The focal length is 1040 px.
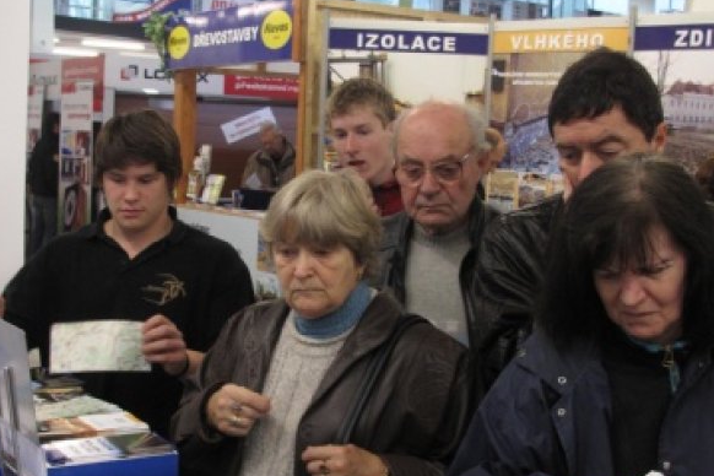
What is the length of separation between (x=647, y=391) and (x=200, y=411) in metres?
0.82

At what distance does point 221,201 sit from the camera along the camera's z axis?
7.90 m

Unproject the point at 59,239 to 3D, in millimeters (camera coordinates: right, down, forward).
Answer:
(-743, 4, 2580)

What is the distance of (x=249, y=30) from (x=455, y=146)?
15.2ft

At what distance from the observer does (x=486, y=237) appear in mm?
2075

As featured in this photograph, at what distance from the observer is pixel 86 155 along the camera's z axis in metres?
10.3

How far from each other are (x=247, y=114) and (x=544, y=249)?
987cm

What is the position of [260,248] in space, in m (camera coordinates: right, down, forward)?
(-0.58, 0.06, 6.29)

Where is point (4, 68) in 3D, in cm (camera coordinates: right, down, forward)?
(-105, -51, 308)

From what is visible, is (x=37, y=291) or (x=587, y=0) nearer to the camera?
(x=37, y=291)

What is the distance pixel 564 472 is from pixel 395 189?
1.81m

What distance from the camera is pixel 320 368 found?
1928 mm

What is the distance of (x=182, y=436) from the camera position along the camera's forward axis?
196cm

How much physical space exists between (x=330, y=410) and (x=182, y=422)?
31cm

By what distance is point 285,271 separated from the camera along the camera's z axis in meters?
1.95

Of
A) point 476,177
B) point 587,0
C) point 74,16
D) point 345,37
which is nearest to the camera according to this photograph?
point 476,177

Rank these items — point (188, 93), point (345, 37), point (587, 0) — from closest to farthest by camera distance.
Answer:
1. point (345, 37)
2. point (188, 93)
3. point (587, 0)

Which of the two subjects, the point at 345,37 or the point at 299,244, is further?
the point at 345,37

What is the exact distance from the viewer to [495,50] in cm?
649

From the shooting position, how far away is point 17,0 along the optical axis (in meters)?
3.08

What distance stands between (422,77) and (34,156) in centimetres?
560

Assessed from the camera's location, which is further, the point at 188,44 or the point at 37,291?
the point at 188,44

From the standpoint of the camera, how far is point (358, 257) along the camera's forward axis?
78.0 inches
